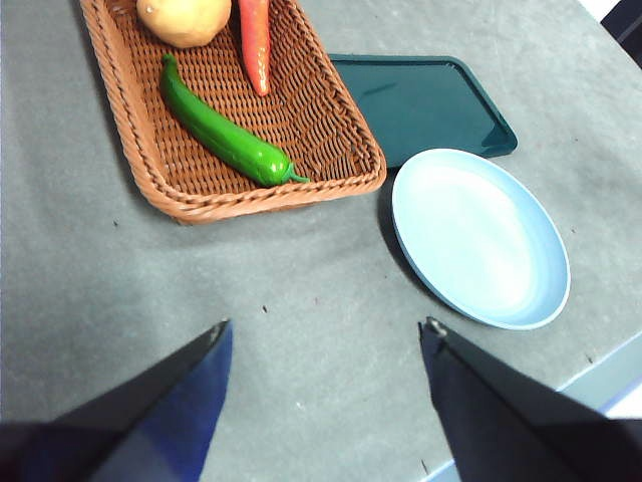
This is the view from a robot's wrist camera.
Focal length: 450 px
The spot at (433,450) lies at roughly 13.2 in from the camera.
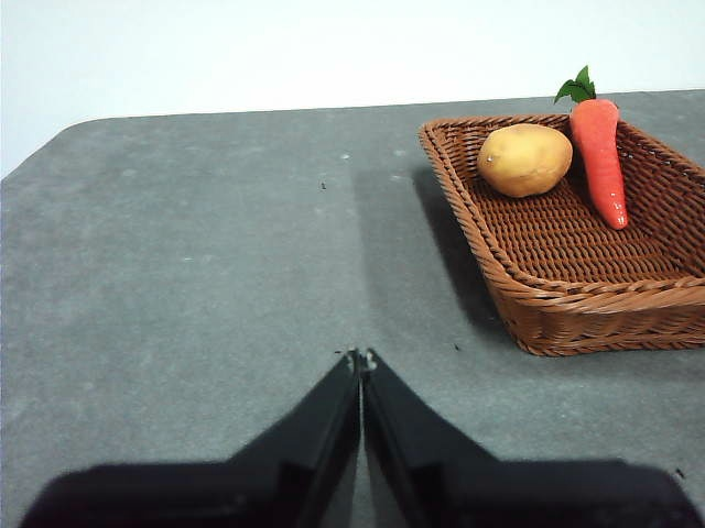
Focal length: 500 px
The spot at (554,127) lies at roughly 18.5 in from the camera.
